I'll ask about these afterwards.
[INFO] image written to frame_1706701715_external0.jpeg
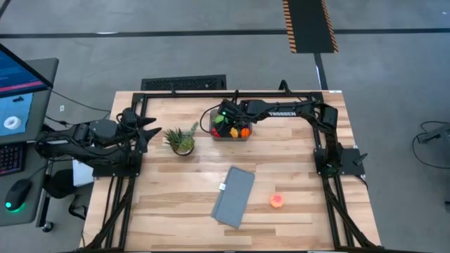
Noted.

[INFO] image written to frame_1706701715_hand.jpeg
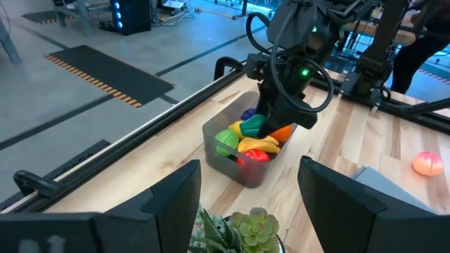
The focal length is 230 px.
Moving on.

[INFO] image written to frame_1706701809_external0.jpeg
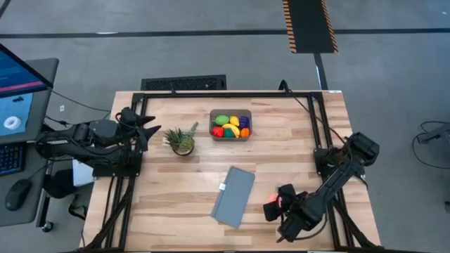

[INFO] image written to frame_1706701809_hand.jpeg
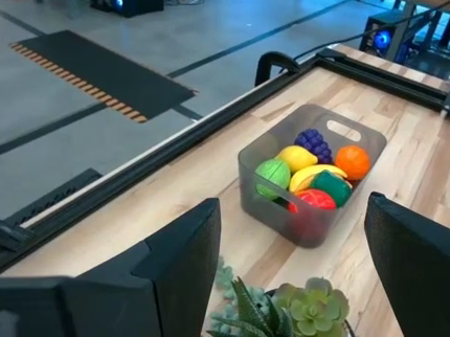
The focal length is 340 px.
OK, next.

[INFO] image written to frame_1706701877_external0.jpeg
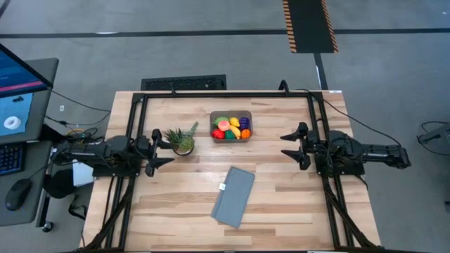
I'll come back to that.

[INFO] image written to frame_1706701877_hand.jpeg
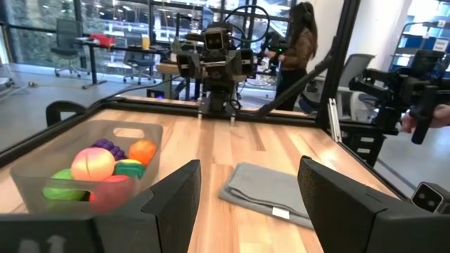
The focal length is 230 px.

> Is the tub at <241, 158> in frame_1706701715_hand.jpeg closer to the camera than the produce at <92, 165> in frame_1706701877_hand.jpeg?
No.
